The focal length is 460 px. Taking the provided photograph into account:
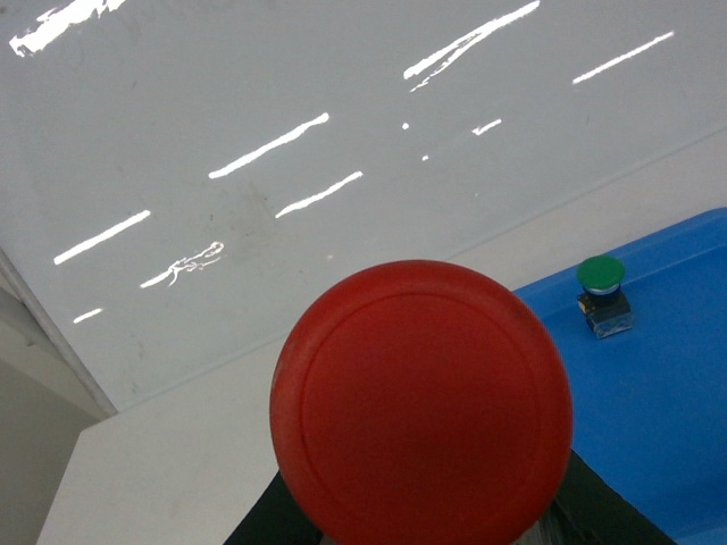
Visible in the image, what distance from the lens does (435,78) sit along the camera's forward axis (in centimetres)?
55.7

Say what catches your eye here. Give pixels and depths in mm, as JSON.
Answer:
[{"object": "red button", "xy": [420, 399], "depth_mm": 62}]

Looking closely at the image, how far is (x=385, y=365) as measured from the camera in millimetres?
63

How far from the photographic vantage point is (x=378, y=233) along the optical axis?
2.005 ft

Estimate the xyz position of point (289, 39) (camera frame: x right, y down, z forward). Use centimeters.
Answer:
(-10.1, -28.7, 54.5)

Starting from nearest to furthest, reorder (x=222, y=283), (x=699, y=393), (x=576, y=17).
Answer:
(x=699, y=393) < (x=576, y=17) < (x=222, y=283)

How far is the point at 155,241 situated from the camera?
61.8 cm

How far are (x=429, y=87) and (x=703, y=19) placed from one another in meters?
0.328

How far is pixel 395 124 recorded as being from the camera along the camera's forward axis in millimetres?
573

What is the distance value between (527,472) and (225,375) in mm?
623

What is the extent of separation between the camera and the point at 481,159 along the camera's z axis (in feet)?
1.917

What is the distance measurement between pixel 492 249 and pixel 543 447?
0.542m

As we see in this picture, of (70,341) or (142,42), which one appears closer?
(142,42)

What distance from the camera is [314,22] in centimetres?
53.9

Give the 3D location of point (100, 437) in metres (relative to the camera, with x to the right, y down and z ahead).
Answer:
(-0.392, 0.229, 0.650)

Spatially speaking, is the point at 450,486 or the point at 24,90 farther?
the point at 24,90

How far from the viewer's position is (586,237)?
1.738ft

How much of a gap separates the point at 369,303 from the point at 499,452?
1.05 inches
